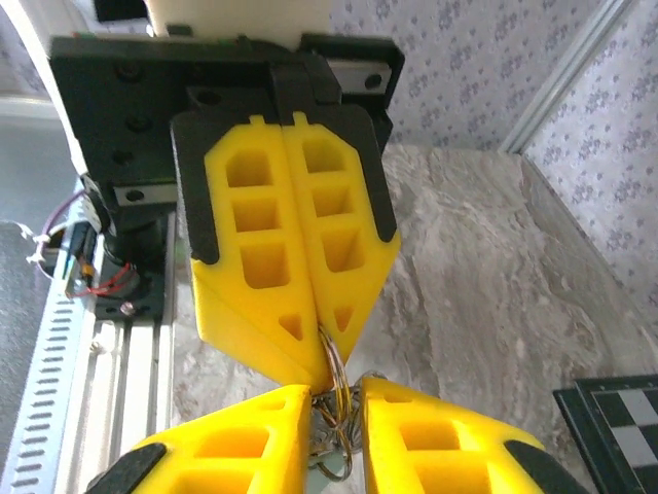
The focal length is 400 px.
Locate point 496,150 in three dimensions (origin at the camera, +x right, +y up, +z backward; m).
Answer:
(0.391, 0.228, -0.944)

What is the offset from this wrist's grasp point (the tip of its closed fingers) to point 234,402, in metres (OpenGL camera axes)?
(-0.100, -0.126, -0.323)

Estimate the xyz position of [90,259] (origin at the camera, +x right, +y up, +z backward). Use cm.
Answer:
(-28.8, -1.5, -47.9)

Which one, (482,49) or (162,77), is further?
(482,49)

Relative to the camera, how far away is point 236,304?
0.085 m

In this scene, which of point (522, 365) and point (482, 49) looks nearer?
point (522, 365)

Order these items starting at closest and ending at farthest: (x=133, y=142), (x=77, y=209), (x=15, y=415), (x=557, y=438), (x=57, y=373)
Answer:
(x=133, y=142)
(x=15, y=415)
(x=57, y=373)
(x=557, y=438)
(x=77, y=209)

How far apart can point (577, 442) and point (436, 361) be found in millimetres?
188

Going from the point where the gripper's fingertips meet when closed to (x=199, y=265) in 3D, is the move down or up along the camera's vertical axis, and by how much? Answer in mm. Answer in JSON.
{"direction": "up", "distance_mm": 32}

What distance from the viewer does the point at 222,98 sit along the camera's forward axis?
0.104m

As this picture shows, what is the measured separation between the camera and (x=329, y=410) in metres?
0.091

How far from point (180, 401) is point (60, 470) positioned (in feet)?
0.356

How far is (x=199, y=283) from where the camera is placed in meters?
0.085

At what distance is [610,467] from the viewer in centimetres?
44.1

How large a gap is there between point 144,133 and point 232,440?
0.086 meters

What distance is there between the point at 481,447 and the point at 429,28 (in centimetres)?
74.8

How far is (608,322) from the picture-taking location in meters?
0.622

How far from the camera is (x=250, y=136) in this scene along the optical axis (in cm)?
9.8

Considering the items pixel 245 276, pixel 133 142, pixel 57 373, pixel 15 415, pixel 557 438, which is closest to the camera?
pixel 245 276

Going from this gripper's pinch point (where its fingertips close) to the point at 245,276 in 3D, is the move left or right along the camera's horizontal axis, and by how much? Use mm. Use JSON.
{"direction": "left", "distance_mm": 21}

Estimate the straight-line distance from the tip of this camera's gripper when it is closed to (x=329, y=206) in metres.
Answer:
0.047

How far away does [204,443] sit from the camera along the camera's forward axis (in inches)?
2.64

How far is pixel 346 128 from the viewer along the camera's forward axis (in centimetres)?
10.6

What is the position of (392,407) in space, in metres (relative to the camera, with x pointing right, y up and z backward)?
(0.012, -0.030, -0.076)

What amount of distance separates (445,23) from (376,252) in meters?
0.717

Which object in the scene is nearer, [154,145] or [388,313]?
[154,145]

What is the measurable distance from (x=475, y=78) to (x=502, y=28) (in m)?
0.096
